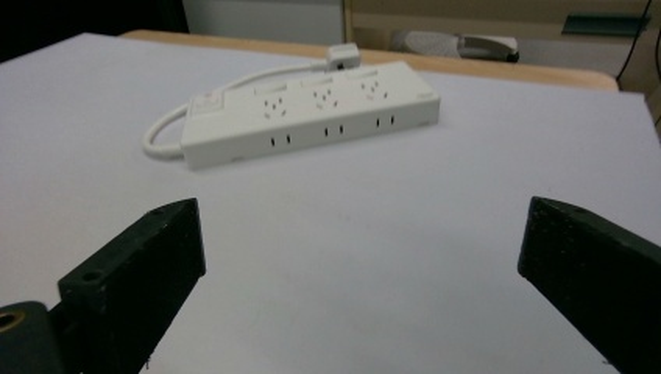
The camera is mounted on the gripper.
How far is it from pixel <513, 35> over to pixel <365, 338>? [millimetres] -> 1428
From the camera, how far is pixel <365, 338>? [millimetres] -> 160
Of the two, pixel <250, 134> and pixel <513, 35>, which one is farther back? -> pixel <513, 35>
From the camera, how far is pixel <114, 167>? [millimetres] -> 285
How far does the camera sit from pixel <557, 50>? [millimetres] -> 1826
